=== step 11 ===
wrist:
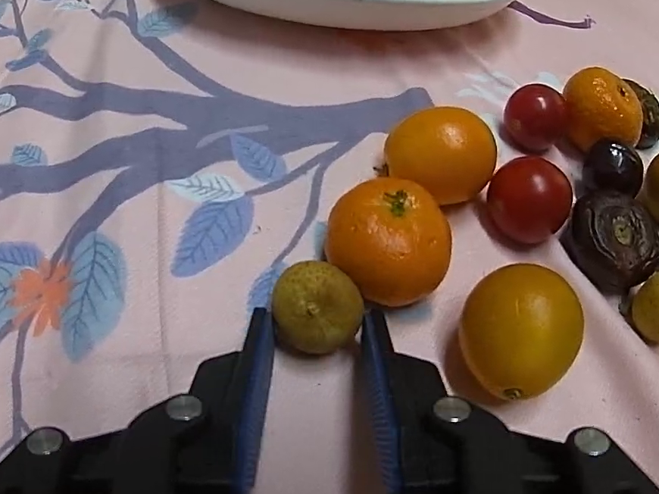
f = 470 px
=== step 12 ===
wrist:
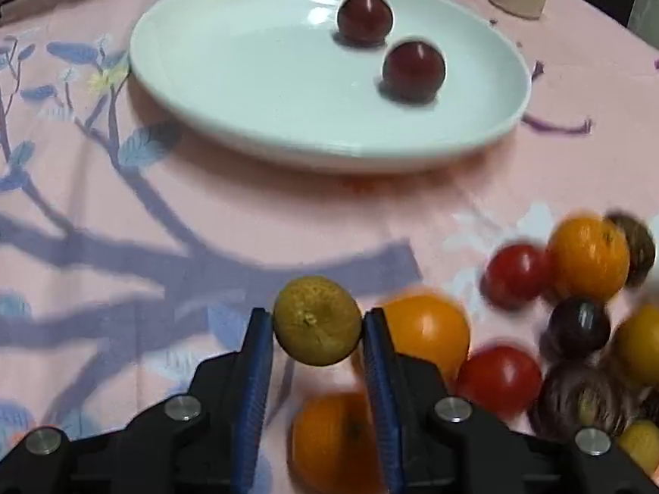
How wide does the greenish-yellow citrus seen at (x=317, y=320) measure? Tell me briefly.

The estimated width of the greenish-yellow citrus seen at (x=317, y=320) is 2.5 centimeters.

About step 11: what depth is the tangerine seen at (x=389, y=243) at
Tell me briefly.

The depth of the tangerine seen at (x=389, y=243) is 12.1 centimeters.

